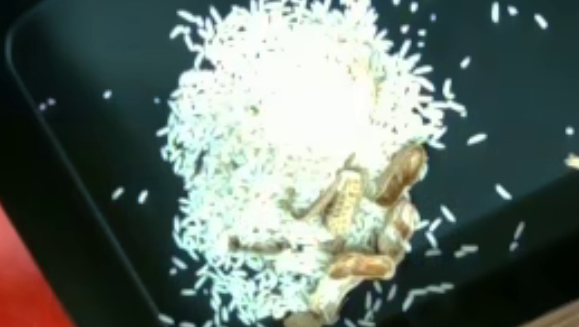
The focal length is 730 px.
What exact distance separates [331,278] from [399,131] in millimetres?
59

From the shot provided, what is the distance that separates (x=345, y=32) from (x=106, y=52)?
3.50 inches

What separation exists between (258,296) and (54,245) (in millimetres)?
77

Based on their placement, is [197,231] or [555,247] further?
[197,231]

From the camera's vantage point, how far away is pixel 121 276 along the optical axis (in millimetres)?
282

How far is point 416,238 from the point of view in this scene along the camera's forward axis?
0.27 m

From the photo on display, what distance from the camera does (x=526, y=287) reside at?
24.8 centimetres

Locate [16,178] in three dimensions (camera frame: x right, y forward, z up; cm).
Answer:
(-9.6, 26.0, -0.6)

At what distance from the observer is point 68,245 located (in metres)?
0.27

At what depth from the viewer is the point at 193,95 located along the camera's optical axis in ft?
0.89

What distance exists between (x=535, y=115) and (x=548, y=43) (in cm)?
2.4

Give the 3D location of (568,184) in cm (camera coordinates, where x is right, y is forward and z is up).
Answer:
(9.9, 25.4, -0.8)

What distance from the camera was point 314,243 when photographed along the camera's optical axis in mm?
263

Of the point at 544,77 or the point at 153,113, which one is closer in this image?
the point at 544,77

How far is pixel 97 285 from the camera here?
267 mm

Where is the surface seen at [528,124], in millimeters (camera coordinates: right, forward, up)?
(84, 254, 13)

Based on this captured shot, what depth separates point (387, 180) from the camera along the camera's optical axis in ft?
0.84

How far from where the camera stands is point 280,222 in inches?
10.46

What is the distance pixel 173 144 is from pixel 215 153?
1.7 cm

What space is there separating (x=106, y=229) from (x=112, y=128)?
0.04m

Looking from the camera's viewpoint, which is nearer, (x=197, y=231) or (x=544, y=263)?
(x=544, y=263)
